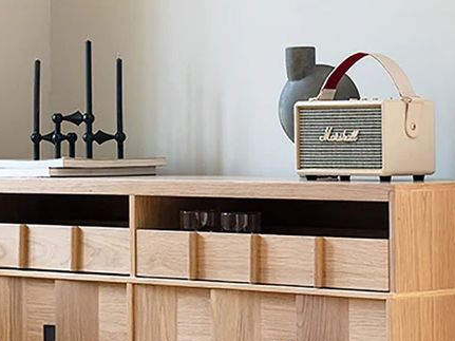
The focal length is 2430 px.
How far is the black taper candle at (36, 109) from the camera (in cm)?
582.8
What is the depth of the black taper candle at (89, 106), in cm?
574.7
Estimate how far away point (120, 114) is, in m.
5.738
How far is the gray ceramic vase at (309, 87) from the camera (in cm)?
503.5
